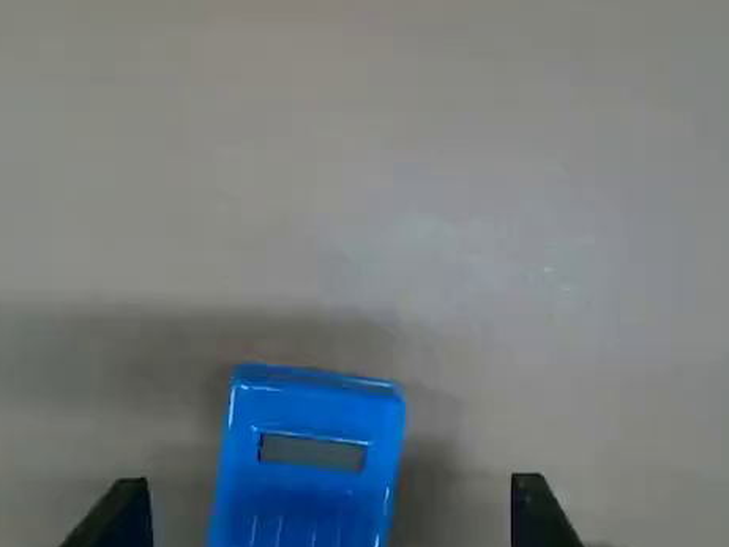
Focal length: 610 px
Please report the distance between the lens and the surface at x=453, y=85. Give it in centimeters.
21.3
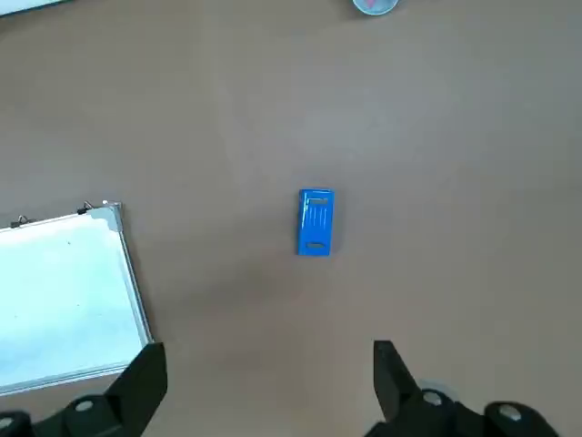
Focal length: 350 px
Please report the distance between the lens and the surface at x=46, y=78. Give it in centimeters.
57.8
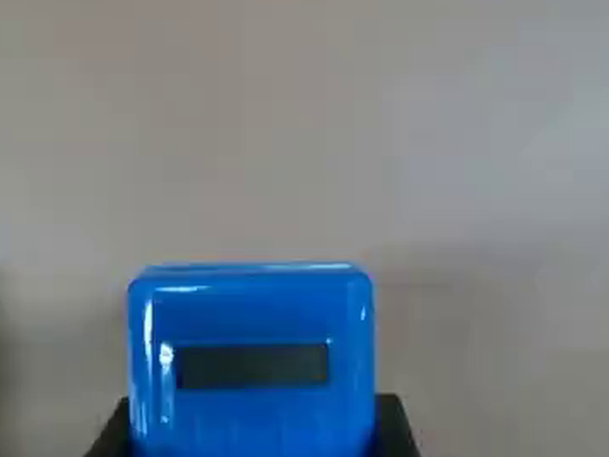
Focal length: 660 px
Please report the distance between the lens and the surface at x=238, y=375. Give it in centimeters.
13.3
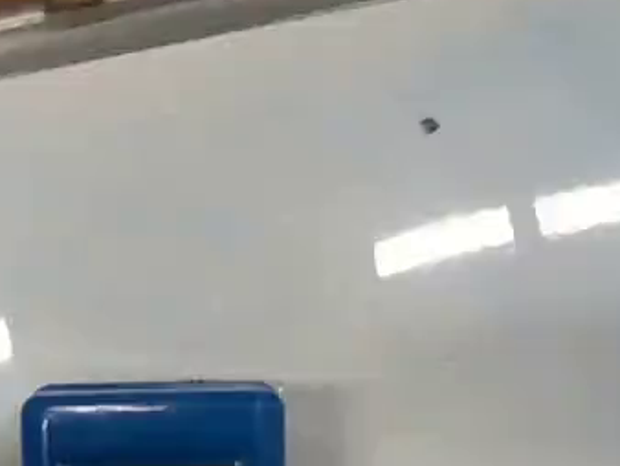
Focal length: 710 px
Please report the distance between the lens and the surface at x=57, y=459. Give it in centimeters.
12.1
